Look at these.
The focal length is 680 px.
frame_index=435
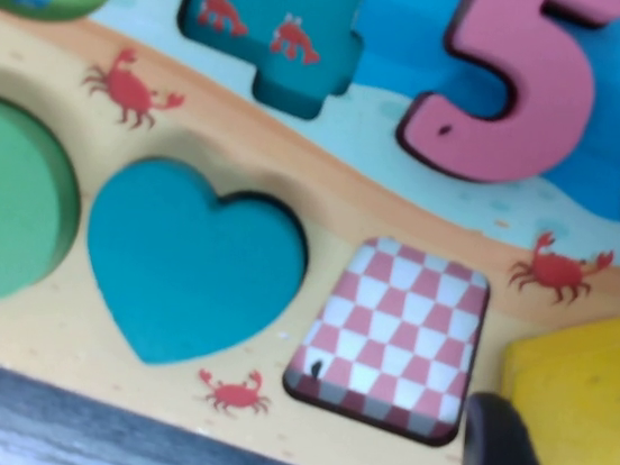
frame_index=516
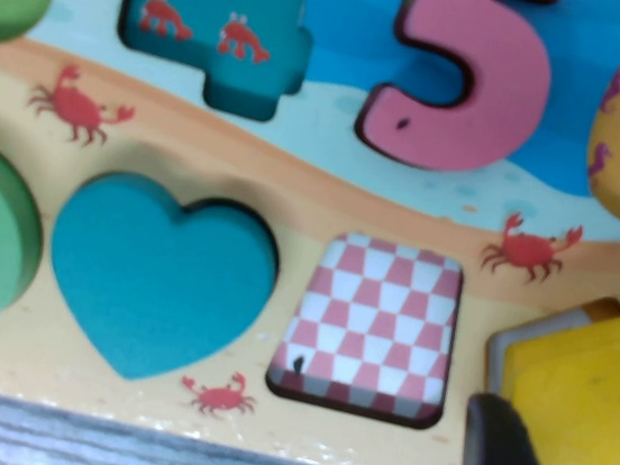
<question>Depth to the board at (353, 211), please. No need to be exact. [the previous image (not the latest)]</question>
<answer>Around 94 mm</answer>
